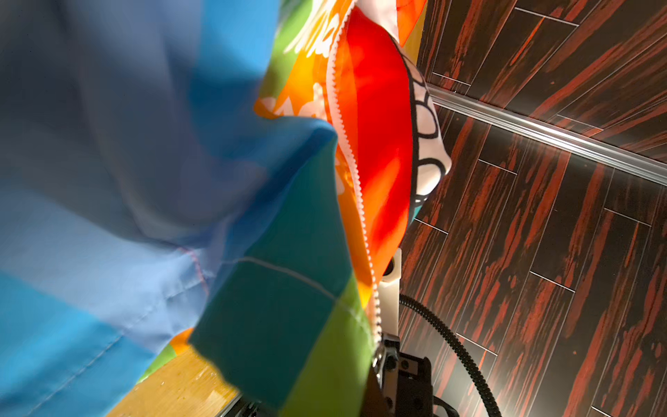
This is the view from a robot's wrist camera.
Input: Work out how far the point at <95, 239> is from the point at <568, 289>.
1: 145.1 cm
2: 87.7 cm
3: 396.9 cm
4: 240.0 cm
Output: 2
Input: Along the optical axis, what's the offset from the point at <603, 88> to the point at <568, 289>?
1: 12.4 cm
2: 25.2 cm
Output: 1
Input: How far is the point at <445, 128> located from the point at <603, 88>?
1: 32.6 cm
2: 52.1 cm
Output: 1
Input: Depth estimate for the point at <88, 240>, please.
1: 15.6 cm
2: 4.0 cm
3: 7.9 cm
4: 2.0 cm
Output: 3
